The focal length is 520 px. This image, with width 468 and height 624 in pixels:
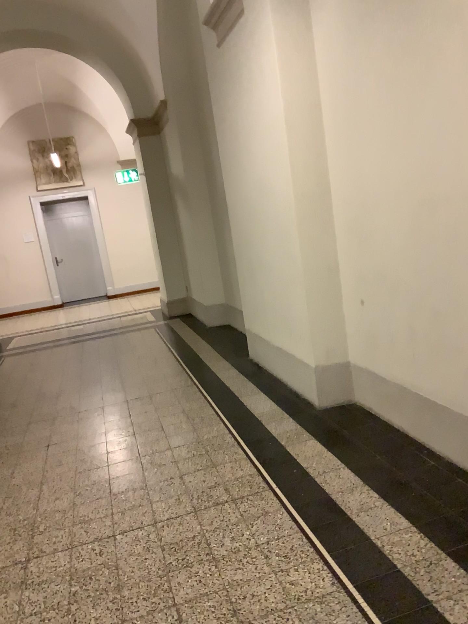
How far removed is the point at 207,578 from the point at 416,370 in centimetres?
156

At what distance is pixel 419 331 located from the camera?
9.12 feet

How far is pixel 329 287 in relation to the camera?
3.55 m

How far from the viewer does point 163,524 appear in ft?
8.19

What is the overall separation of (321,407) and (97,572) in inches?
73.9

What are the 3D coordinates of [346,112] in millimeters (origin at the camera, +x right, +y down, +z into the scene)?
(665, -1133, 3049)

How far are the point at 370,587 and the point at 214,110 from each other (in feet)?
13.7

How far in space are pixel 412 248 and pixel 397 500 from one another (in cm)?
124

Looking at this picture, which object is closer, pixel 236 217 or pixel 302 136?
pixel 302 136

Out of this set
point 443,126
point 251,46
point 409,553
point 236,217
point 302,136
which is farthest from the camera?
point 236,217

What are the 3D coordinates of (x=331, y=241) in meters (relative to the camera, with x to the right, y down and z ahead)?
(0.67, -0.44, 3.55)

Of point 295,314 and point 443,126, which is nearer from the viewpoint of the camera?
point 443,126

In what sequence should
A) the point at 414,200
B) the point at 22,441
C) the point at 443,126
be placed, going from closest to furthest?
1. the point at 443,126
2. the point at 414,200
3. the point at 22,441

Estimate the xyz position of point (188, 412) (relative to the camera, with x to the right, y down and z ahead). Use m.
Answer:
(-0.34, 0.80, 3.91)

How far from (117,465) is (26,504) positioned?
1.78ft

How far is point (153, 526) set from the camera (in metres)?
2.49

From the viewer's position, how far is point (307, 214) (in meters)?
3.43

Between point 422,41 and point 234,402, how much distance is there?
267 centimetres

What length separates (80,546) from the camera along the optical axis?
242 centimetres

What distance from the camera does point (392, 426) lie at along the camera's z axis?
3.15m

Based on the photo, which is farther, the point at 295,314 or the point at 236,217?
the point at 236,217

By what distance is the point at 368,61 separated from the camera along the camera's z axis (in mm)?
2727

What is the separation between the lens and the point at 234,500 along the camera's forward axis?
261cm
